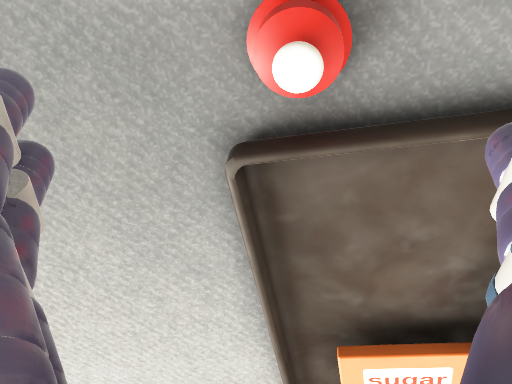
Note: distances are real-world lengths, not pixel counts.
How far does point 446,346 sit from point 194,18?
277mm

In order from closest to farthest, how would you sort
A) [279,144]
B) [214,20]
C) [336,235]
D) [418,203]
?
[214,20] < [279,144] < [418,203] < [336,235]

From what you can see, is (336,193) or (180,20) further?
(336,193)

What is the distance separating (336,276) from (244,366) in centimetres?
15.0

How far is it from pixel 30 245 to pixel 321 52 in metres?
0.143

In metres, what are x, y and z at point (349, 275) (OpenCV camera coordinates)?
(0.067, 0.060, 0.302)

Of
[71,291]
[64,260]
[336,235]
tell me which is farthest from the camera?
[71,291]

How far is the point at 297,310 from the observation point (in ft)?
1.084

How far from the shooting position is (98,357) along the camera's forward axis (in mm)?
405

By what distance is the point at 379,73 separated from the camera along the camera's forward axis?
218 mm

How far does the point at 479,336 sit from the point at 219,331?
0.316 meters

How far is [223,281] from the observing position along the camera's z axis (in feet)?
1.064

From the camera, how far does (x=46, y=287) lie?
0.349m

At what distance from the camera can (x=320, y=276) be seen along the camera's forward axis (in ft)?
1.003

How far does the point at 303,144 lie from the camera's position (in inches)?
8.97

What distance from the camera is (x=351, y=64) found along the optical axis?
0.711 ft

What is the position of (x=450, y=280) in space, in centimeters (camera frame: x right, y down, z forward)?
(13.6, 6.2, 29.6)

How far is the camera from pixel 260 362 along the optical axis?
385 millimetres

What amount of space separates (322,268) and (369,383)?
108 millimetres

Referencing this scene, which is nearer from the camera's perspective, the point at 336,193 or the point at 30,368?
the point at 30,368

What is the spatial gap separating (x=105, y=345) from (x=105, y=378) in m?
0.060

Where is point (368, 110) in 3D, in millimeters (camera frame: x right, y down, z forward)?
(62, -45, 231)
